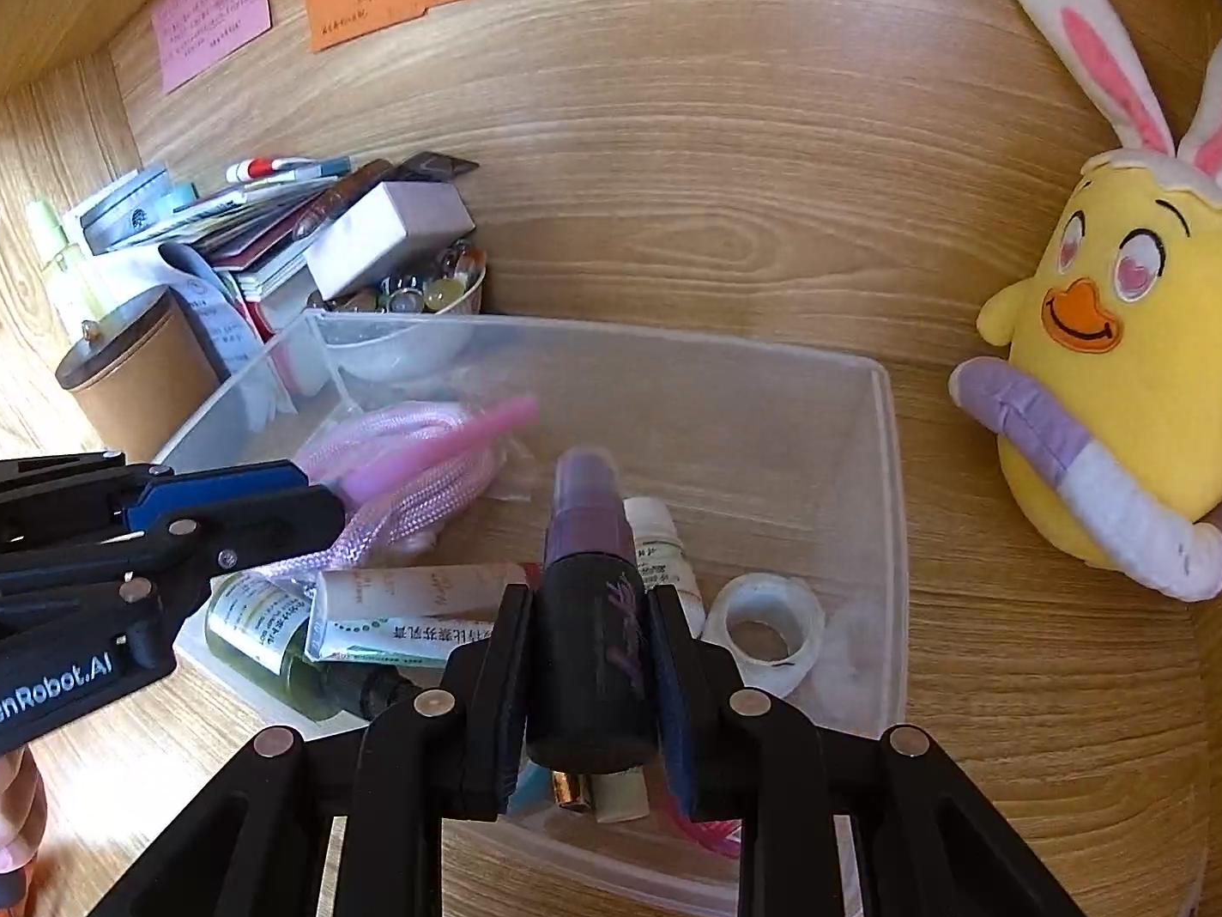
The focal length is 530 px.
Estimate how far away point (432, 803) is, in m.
0.061
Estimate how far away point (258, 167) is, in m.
0.278
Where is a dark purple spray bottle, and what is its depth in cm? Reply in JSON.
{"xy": [592, 714], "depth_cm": 8.6}
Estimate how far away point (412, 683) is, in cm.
14.9
